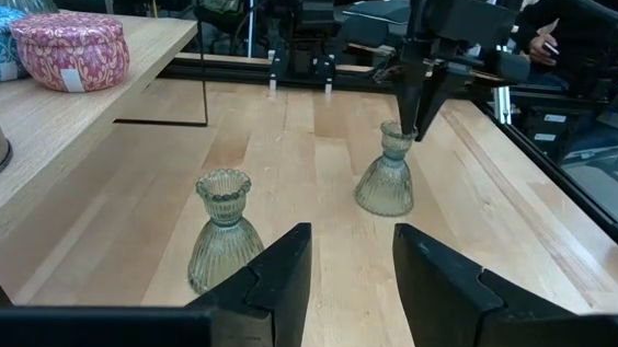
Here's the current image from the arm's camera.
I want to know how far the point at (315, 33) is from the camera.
Depth: 26 in.

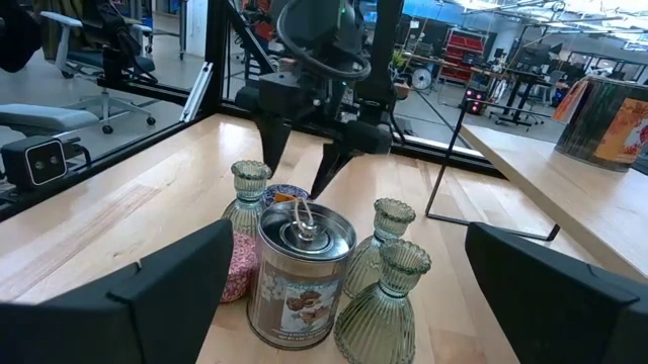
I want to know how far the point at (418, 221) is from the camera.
Depth: 19 in.

